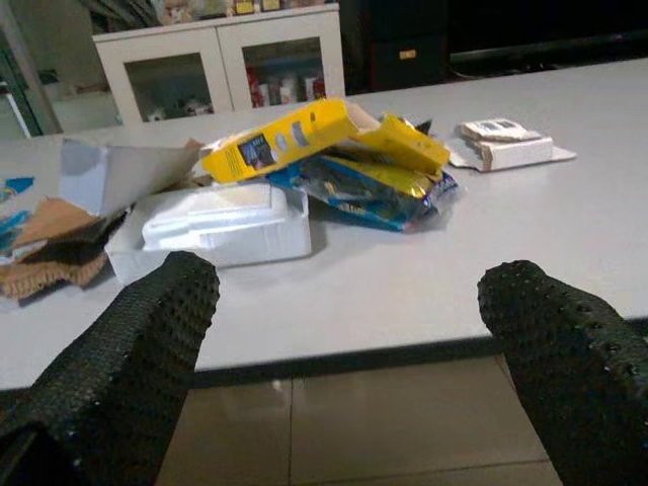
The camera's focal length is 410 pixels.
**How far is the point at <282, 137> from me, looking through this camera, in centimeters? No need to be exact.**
30 centimeters.

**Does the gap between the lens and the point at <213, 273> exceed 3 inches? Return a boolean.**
True

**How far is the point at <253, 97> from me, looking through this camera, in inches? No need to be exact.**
52 inches.

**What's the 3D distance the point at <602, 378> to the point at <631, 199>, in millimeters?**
328 millimeters.

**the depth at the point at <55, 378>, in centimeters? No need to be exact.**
6 centimeters.

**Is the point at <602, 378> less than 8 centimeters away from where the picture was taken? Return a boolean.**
True

